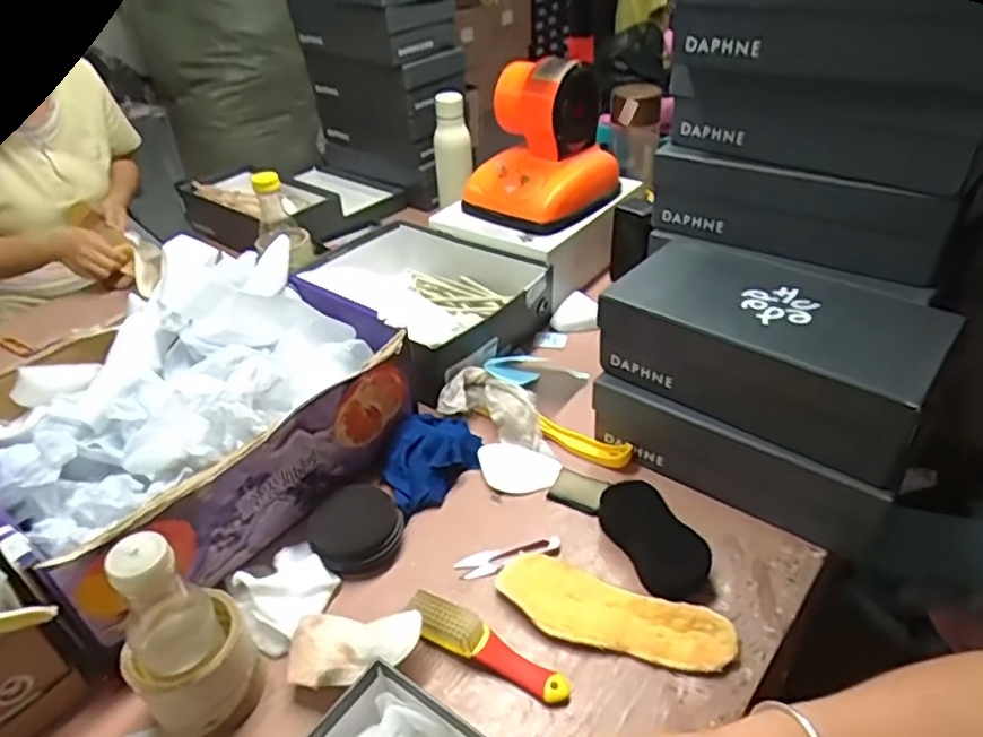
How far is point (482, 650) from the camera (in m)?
0.562
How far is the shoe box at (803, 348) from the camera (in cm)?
67.3
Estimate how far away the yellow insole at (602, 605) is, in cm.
59.5
